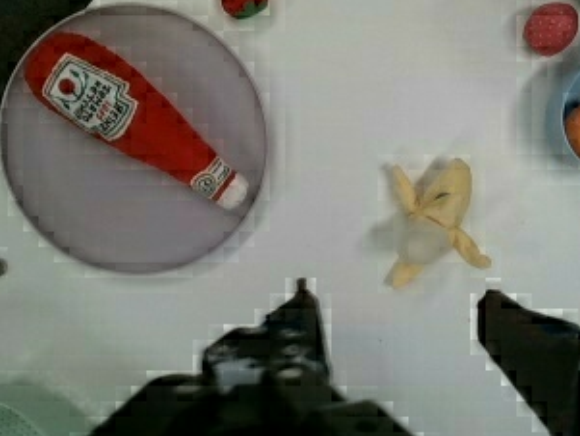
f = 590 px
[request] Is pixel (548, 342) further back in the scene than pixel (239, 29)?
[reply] no
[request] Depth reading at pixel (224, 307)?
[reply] around 55.5 cm
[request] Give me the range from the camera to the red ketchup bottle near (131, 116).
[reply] around 49.1 cm
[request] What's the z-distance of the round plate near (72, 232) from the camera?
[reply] around 55.3 cm
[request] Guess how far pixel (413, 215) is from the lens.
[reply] around 55.4 cm
